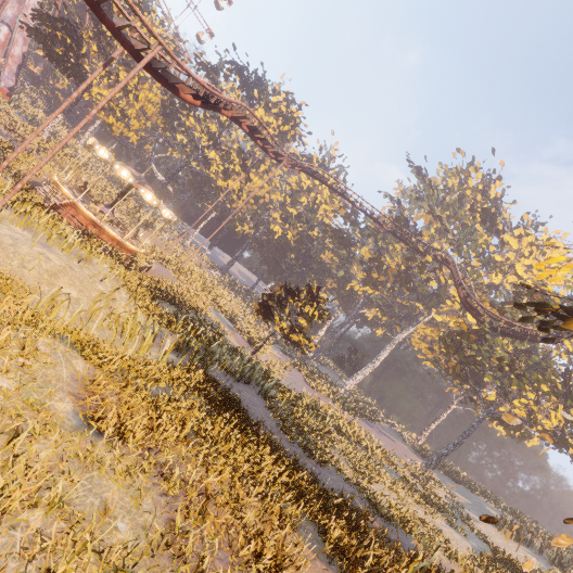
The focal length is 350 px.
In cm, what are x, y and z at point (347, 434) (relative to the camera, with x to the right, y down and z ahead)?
(392, 955, 2206)

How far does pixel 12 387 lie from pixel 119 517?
9.78ft

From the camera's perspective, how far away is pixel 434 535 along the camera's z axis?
1241 centimetres

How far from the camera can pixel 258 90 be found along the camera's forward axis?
49939 mm

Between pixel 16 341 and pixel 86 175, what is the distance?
45410mm

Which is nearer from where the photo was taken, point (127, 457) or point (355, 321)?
point (127, 457)

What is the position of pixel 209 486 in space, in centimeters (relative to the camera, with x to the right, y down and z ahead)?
(-135, 353, 593)

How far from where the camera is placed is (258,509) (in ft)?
22.5

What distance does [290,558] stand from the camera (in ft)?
18.0

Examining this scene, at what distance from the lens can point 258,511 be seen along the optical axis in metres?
6.79

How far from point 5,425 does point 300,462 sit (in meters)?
8.48

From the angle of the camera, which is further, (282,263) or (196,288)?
(282,263)

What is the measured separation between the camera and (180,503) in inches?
204

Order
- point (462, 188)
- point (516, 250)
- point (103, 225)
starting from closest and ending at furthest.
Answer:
point (103, 225), point (516, 250), point (462, 188)

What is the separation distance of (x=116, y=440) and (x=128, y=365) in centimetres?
344

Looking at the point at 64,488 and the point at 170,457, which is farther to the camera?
the point at 170,457

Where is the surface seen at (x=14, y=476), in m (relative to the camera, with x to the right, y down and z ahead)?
(-3.54, 2.48, 4.33)

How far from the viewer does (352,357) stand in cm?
5127

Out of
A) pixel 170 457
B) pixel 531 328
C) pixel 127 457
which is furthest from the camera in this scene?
pixel 531 328

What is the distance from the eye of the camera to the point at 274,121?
54889mm

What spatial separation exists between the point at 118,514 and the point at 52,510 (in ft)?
3.06

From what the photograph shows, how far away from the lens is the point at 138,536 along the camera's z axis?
4.15m

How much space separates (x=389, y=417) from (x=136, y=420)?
4878 cm
